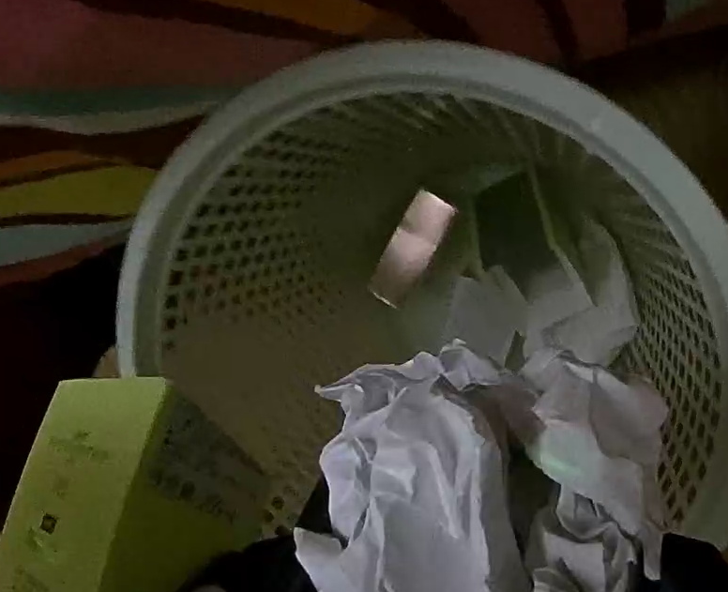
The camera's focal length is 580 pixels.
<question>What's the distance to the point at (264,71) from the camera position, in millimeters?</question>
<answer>172 millimeters</answer>
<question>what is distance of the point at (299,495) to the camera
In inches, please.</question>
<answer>11.1 inches</answer>
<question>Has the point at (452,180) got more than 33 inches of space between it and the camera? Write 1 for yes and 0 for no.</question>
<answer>0</answer>
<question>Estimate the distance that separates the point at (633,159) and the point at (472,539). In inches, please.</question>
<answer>4.7 inches</answer>
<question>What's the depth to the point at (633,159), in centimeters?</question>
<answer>14.8 centimeters</answer>
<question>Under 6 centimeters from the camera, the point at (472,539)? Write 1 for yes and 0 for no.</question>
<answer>0</answer>
